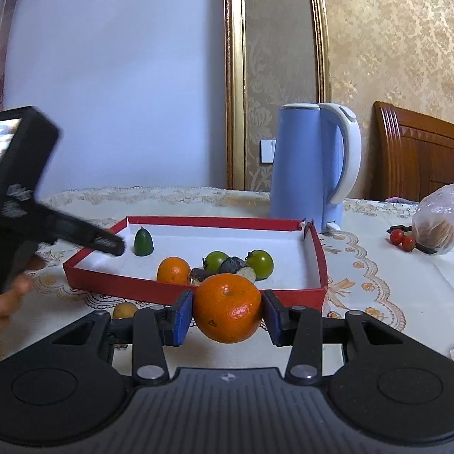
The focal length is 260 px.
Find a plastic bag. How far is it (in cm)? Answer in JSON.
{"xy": [440, 218], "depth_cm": 31.9}
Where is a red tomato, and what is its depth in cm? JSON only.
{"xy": [396, 237], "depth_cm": 39.1}
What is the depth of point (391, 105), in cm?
86.8
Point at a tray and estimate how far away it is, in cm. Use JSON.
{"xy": [299, 278], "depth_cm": 31.5}
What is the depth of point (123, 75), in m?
0.925
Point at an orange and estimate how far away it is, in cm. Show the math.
Position in the image: (227, 301)
Edges: (227, 273), (227, 343)
Apparent span = 343 - 273 = 70 px
True span ≈ 3.6 cm
Distance from the camera = focal length · true span / apparent span = 260 · 3.6 / 70 = 13.4 cm
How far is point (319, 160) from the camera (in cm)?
41.3
